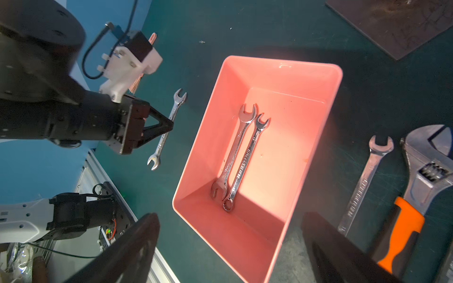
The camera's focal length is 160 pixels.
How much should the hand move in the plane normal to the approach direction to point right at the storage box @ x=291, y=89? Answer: Right 101 millimeters, up 40 millimeters
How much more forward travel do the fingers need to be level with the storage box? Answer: 191 millimeters
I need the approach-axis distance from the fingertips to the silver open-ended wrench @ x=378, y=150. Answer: 107 millimeters
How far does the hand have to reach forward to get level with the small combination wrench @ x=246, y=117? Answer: 216 millimeters
